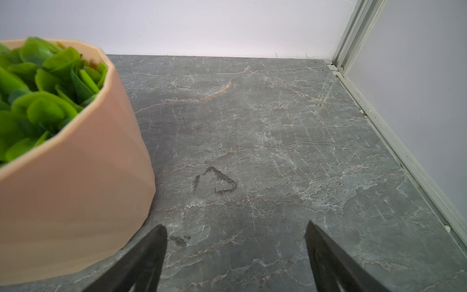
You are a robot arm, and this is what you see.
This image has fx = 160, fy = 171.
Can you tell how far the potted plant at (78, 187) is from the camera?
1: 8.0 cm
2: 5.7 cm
1: 8.0 cm
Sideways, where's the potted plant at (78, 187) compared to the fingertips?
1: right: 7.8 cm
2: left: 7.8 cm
2: left: 7.8 cm
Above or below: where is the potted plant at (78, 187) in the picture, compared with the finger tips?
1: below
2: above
2: above
